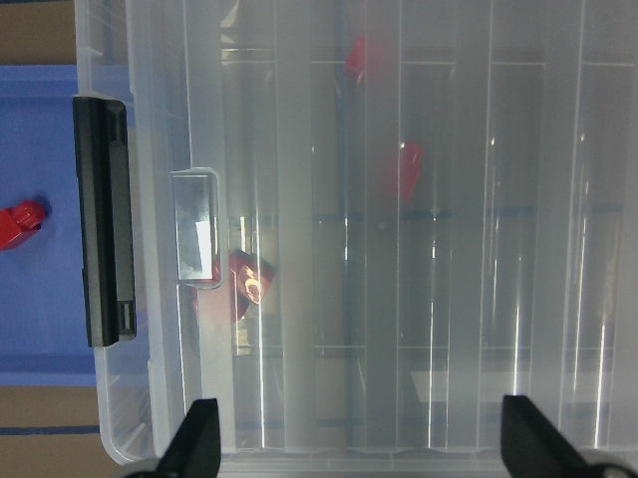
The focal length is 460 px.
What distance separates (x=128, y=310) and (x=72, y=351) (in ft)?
0.755

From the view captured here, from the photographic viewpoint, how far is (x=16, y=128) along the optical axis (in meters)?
0.486

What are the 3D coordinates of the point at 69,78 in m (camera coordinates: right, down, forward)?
(-0.247, -0.160, 0.452)

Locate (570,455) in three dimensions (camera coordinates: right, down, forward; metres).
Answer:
(0.060, 0.052, 0.112)

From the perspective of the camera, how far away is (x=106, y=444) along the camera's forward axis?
1.160 ft

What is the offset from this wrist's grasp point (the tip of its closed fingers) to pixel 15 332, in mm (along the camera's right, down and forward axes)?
(-355, 45, 355)

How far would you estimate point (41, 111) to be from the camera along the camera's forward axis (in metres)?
0.483

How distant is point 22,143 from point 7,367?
0.244 metres

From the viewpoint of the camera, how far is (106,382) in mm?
343

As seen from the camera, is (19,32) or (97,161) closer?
(97,161)

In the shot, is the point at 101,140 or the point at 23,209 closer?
the point at 101,140

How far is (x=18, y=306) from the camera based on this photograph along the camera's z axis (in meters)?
0.511

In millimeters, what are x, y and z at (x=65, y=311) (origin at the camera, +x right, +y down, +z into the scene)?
(-284, 78, 512)

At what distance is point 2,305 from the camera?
1.676 feet

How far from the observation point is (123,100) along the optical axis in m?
0.349

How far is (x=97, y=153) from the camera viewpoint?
0.322 m

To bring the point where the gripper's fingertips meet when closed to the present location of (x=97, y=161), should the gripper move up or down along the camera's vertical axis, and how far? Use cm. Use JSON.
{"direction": "up", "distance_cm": 11.3}

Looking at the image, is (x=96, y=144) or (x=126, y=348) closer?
(x=96, y=144)

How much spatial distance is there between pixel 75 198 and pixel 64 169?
0.032m

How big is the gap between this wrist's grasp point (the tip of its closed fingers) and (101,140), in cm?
26.5

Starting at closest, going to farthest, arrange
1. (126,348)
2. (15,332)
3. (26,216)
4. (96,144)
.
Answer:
(96,144)
(126,348)
(26,216)
(15,332)

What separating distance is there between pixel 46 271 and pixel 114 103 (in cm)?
26.9

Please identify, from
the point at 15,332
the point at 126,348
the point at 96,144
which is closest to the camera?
the point at 96,144

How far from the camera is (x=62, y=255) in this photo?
50.3cm

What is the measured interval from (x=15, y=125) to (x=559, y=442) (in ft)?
1.835

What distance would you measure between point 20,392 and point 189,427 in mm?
520
